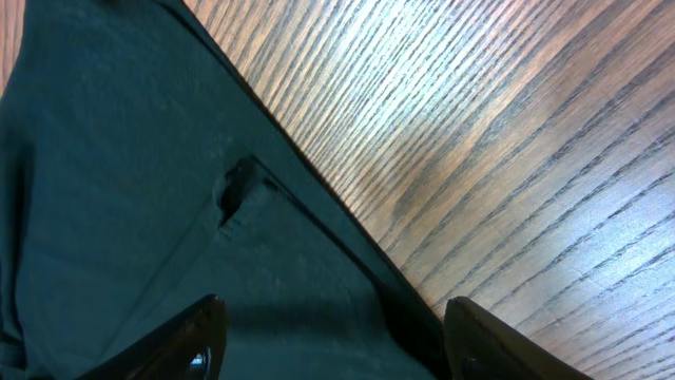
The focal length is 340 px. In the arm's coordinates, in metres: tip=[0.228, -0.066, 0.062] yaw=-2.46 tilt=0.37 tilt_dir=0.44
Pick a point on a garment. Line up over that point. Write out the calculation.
Garment: at (170, 205)
Going straight down, the gripper lands at: (390, 215)
Offset right in the image ≈ -0.138 m
Offset up in the image ≈ -0.017 m (measured parallel to the ground, though from here the point appears above the landing spot)
Image right, in the arm's axes = (cos(yaw), sin(yaw)) = (cos(-2.46), sin(-2.46)) = (-0.777, -0.630)
Image up, in the arm's axes = (-sin(yaw), cos(yaw)) = (0.630, -0.777)
Move = offset right × image right + offset up × image up = -0.138 × (-0.777, -0.630) + (-0.017) × (0.630, -0.777) = (0.097, 0.100) m
Goal = tip + move = (0.228, -0.066) + (0.097, 0.100) = (0.325, 0.034) m
Distance to move = √(0.097² + 0.100²) = 0.139 m
Already lined up (within 0.02 m)? 0.139 ≥ 0.02, so no
